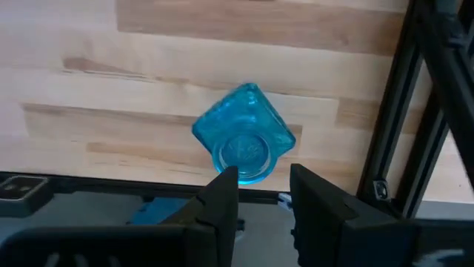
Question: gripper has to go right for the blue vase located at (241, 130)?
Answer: No

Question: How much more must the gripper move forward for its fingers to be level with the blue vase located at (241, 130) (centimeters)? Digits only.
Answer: 7.5

